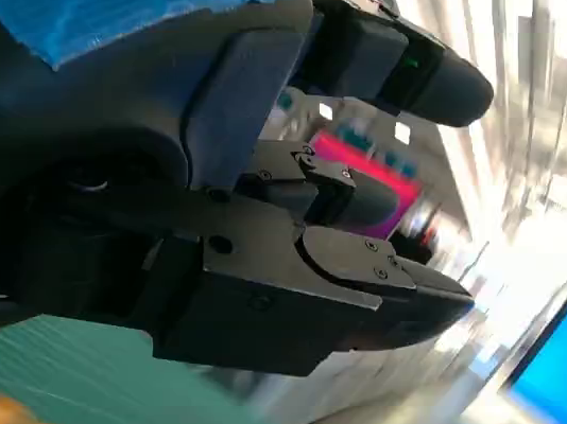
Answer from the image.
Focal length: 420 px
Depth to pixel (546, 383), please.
About 93.7 centimeters.
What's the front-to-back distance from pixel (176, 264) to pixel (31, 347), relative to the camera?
About 27.7 centimeters.
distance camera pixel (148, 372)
About 41.8 centimeters.
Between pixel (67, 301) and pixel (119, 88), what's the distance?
About 3.3 centimeters.
